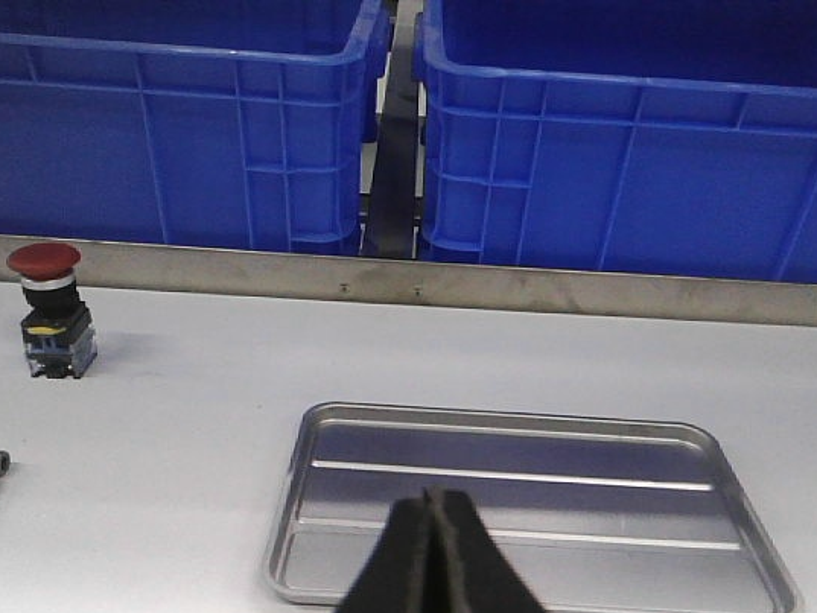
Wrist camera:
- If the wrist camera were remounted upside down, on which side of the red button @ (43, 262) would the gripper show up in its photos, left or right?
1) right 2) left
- 2) left
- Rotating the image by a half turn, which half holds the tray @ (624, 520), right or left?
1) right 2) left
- 2) left
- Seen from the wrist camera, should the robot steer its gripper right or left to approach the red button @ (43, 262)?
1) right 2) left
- 2) left
